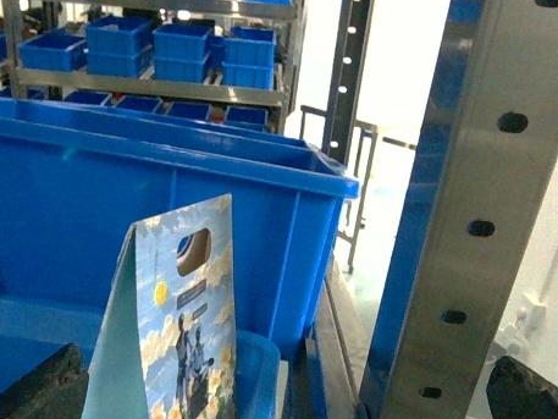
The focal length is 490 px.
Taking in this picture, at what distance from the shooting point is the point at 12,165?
1.268 ft

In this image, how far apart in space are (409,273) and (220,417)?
0.494ft

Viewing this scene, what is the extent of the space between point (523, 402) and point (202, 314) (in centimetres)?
20.2

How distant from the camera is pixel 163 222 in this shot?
0.22 metres

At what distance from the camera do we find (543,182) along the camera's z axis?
9.04 inches

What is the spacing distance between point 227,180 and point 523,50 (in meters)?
0.23

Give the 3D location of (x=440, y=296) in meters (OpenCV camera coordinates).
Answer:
(0.082, 0.045, 0.251)

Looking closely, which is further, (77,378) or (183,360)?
(183,360)

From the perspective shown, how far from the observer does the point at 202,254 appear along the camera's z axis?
263 mm

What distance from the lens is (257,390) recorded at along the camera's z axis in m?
0.32

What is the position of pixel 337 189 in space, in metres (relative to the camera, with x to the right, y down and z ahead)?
(0.046, -0.014, 0.388)

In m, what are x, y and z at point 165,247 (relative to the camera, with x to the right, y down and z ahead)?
(-0.052, 0.018, 0.221)

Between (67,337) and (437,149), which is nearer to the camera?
(437,149)

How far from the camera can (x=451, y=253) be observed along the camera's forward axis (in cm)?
24.3

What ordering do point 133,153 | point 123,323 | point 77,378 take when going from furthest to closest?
1. point 133,153
2. point 123,323
3. point 77,378

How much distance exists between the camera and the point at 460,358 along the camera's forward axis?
0.26 m

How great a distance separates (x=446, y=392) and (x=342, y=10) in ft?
2.29

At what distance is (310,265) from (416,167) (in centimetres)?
16.8

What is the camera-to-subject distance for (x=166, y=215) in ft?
0.72

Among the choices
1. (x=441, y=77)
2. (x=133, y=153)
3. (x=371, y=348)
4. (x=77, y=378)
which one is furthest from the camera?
(x=133, y=153)

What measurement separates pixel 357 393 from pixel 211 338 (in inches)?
5.50

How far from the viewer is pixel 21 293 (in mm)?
416
